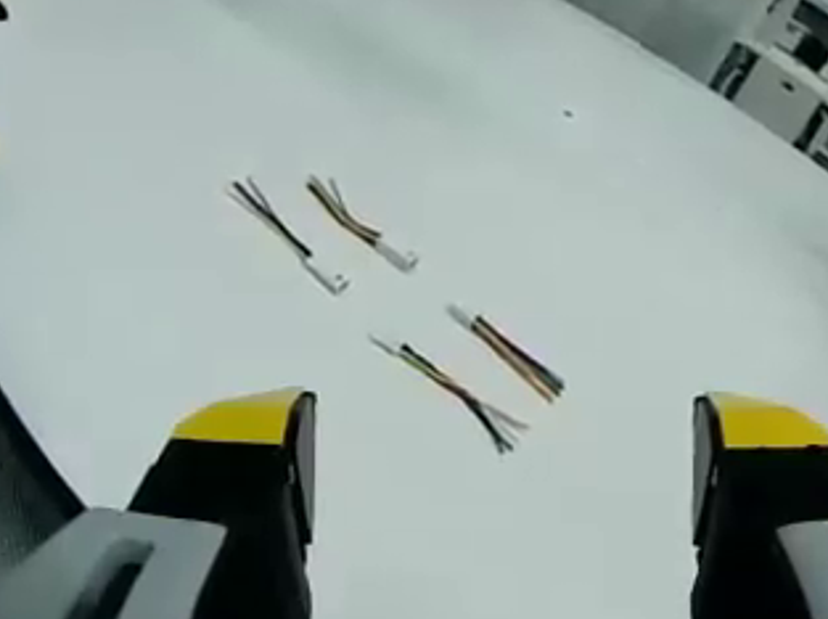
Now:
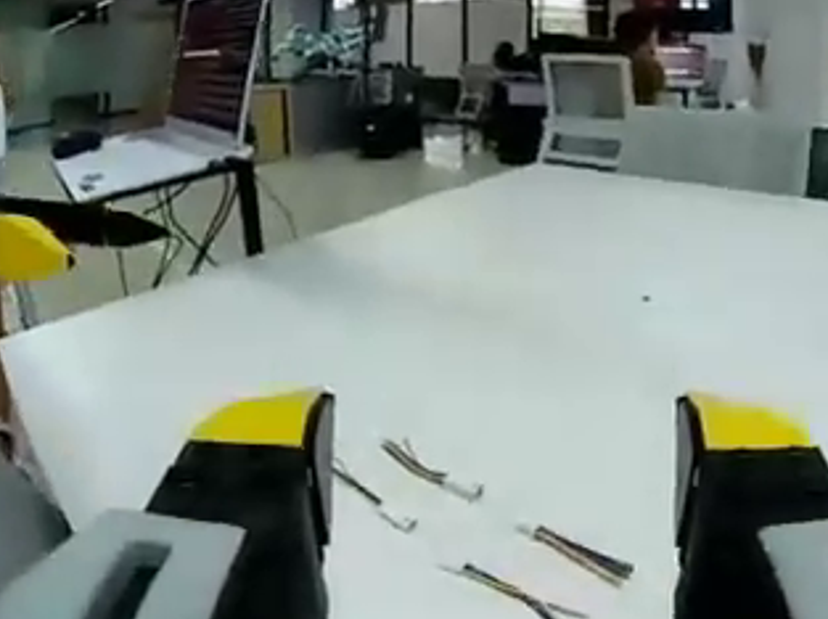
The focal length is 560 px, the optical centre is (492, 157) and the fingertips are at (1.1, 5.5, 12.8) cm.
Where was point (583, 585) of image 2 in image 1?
[520, 394]
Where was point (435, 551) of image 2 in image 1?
[368, 320]
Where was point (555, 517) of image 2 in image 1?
[490, 311]
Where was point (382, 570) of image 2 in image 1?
[311, 335]
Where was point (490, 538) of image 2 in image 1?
[425, 318]
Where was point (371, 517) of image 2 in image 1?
[299, 271]
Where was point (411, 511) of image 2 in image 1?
[342, 270]
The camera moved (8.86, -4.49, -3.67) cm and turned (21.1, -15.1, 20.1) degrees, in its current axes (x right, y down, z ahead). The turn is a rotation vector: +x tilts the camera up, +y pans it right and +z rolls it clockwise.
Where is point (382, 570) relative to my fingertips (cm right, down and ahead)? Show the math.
In image 1: (311, 335)
Lens distortion: too large to triangulate
Depth by eye ≈ 25.3 cm
Right of the camera ≈ -6.3 cm
Down from the camera ≈ 23.8 cm
From the fingertips = (right, down, depth) − fingertips = (-6.3, 23.8, 25.3) − (1.1, 5.5, 12.8) = (-7.4, 18.3, 12.5) cm
Would the fingertips close on that exact spot? no
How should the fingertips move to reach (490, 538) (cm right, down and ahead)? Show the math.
In image 1: (425, 318)
Lens distortion: large, but it mostly cancels out here
Corrected for the turn = (425, 318) rotated by (-21.1, 15.1, -20.1) degrees = (690, 572)
Parallax in x = 690 − 490 = 200 px
Pixels from centre = 690 − 492 = 198 px
Depth = (focal length × move right − pixels from centre × move ahead) ÷ parallax = (560 × 8.86 − 198 × (-3.67)) ÷ 200 = (4961.6 − (-726.66)) ÷ 200 = 5688.26 ÷ 200 = 28.4 cm
Right of the camera ≈ -0.1 cm
Down from the camera ≈ 23.3 cm
From the fingertips = (right, down, depth) − fingertips = (-0.1, 23.3, 28.4) − (1.1, 5.5, 12.8) = (-1.2, 17.8, 15.6) cm
Would the fingertips close on that exact spot? no
